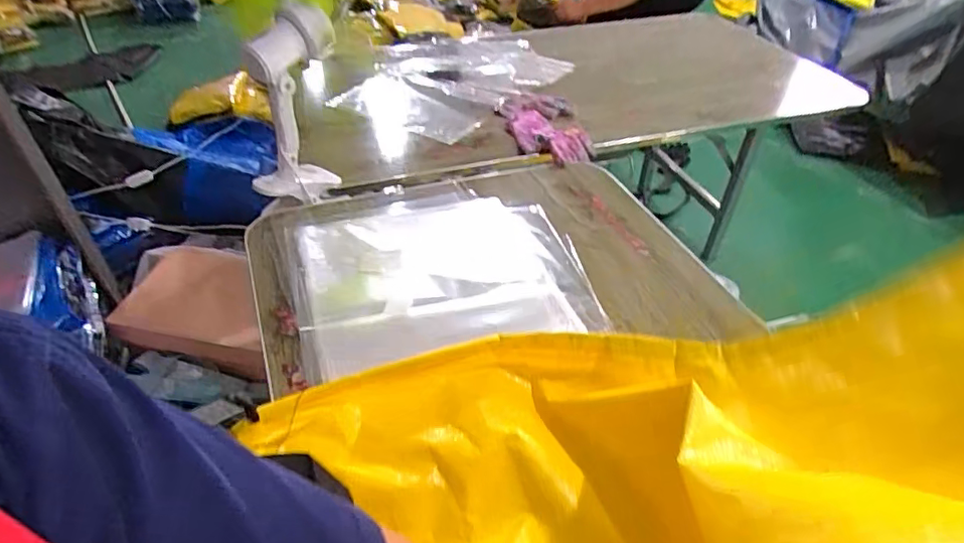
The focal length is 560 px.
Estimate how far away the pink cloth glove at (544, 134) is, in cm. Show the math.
Edges: (496, 109), (591, 159)
Actual size: about 20.3 cm
Size in the image = sqrt((591 - 496)^2 + (159 - 109)^2) = 107 px
Depth = focal length * actual size / size in the image = 560 * 20.3 / 107 = 106.2 cm
